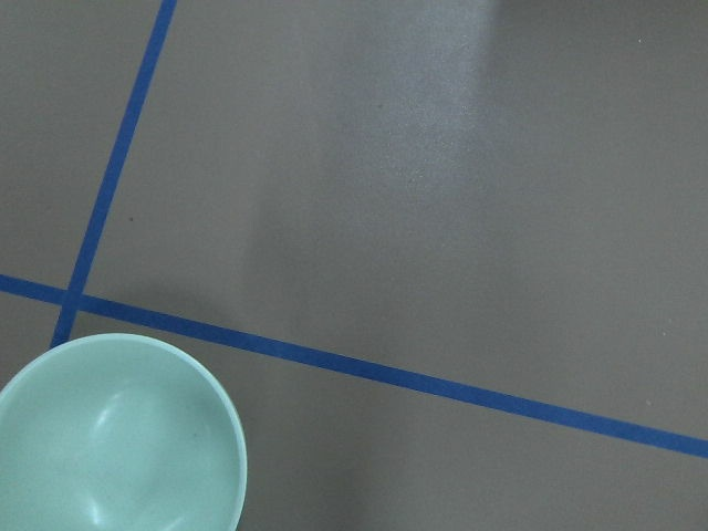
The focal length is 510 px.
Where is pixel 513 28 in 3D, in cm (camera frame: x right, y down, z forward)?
(10.7, -15.8, 34.3)

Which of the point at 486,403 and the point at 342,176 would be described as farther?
the point at 342,176

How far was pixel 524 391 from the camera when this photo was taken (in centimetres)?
30.8

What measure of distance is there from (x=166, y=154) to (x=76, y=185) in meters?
0.060

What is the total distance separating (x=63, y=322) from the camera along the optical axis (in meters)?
0.316

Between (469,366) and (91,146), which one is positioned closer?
(469,366)

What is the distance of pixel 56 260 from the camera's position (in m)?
0.321

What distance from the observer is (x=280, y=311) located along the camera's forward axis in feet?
1.036

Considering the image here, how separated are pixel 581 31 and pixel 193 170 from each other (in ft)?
0.900

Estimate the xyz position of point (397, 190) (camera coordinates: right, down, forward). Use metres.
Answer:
(0.028, -0.047, 0.327)

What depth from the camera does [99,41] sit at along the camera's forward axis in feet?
1.124

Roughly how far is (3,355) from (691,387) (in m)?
0.421

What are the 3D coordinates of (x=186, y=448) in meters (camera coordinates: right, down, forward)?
(-0.099, 0.109, 0.300)

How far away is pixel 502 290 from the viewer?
31.7cm

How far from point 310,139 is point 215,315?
5.02 inches

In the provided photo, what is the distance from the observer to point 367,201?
32.6 cm

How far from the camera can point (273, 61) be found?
340 mm

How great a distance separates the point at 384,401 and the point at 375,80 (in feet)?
0.677

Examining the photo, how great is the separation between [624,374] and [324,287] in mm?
190

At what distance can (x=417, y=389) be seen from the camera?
1.012ft
